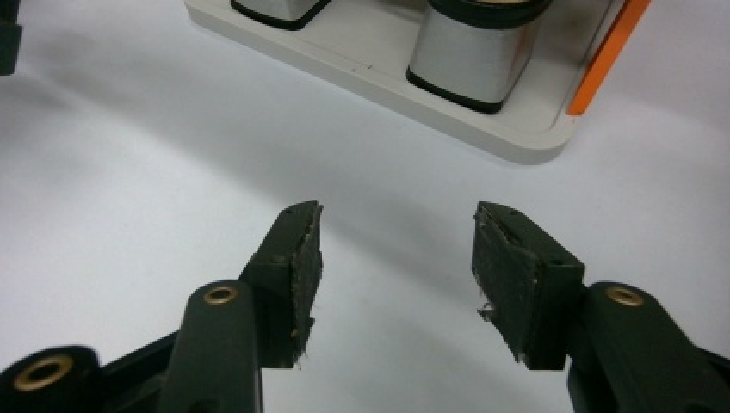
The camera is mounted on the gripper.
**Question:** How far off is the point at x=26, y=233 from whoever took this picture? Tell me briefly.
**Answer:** Along the camera's viewing axis, the point at x=26, y=233 is 0.165 meters out.

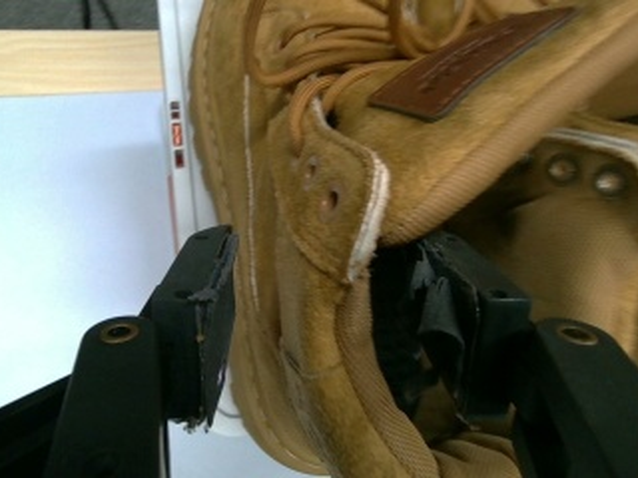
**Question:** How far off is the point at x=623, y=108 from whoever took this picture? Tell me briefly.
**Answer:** Along the camera's viewing axis, the point at x=623, y=108 is 0.168 meters out.

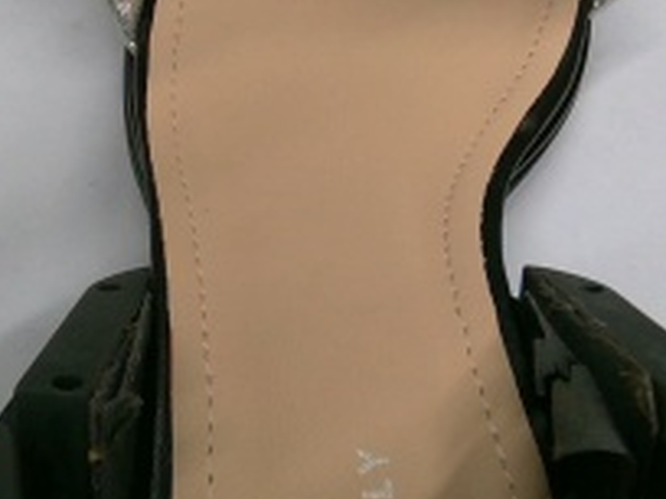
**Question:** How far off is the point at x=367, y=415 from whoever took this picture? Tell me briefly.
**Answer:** Along the camera's viewing axis, the point at x=367, y=415 is 0.082 meters out.

